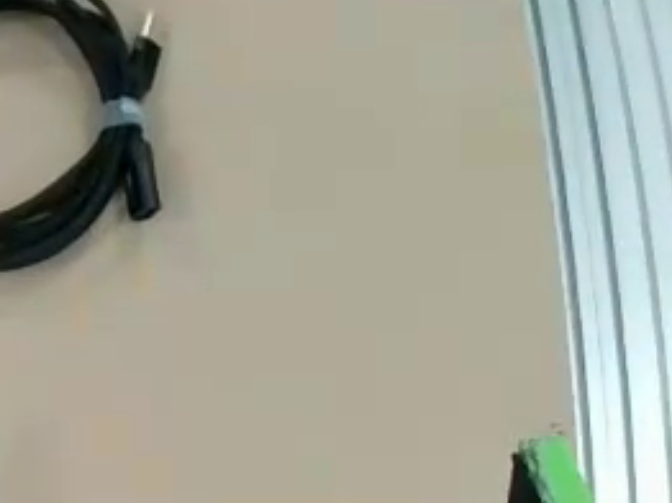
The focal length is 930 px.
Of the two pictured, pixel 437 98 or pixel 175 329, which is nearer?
pixel 175 329

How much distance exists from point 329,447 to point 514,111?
180 mm

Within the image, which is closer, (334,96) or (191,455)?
(191,455)

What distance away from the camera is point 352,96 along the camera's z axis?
0.423 metres

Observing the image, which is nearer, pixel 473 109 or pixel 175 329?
pixel 175 329

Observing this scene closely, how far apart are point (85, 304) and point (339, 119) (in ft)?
0.459

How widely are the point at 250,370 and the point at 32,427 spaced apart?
94 millimetres

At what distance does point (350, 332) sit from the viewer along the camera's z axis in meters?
0.397

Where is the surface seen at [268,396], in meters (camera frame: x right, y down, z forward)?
(-0.028, 0.060, 0.384)

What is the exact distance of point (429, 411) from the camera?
1.299 ft

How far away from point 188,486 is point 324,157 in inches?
6.08

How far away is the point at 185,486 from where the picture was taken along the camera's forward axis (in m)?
0.369

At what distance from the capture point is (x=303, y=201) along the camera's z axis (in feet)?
1.335

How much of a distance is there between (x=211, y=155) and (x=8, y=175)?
0.293 feet

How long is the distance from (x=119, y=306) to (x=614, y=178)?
364mm

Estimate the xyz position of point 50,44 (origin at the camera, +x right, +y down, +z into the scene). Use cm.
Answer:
(-12.9, -9.4, 40.1)

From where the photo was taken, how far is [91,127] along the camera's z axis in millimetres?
396

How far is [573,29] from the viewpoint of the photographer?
627 mm

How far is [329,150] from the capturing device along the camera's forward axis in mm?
415

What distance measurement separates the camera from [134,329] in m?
0.380

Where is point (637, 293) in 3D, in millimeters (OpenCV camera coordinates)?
(198, 28, 590)
